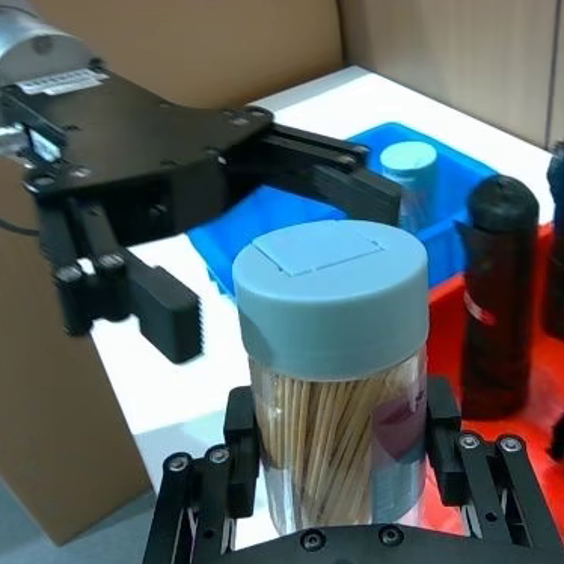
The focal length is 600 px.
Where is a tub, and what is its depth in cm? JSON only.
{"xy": [332, 383], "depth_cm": 13.0}
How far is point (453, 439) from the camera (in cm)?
14.3
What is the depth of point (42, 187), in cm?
16.5
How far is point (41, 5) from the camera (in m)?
0.682
